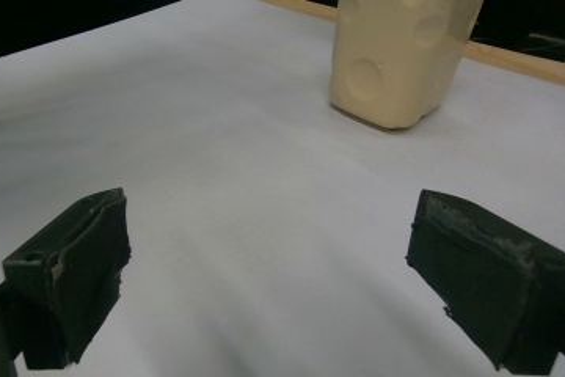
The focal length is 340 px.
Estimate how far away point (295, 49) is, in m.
0.414
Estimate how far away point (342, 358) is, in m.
0.164
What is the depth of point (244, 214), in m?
0.234
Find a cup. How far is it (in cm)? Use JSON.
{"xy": [399, 60], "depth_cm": 23.8}
